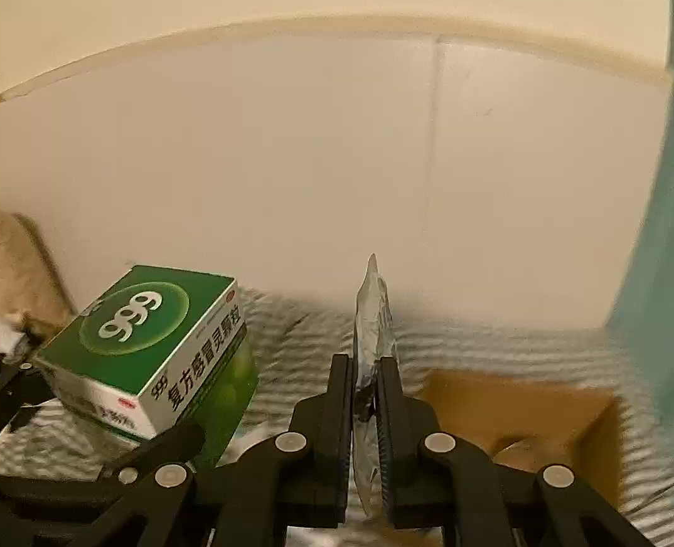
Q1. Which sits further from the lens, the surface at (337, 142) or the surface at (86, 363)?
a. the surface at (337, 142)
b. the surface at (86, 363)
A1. a. the surface at (337, 142)

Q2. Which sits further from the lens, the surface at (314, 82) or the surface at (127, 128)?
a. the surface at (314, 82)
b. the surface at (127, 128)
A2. b. the surface at (127, 128)

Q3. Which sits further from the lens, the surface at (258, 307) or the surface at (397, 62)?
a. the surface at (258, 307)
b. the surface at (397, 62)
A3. a. the surface at (258, 307)

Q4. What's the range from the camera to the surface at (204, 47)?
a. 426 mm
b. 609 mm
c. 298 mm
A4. a. 426 mm

